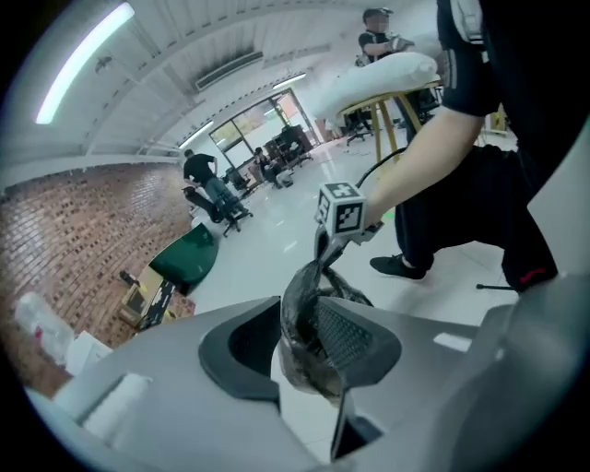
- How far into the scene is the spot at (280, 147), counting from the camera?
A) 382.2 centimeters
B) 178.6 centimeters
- A
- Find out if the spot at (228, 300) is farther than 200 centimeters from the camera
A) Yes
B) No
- B
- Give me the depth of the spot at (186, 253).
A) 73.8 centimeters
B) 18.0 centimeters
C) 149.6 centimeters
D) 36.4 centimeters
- C
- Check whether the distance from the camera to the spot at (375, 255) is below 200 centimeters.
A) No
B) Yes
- B
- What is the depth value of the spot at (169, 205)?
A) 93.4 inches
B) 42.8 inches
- A
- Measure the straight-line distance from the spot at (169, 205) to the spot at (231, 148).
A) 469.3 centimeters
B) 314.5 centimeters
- B
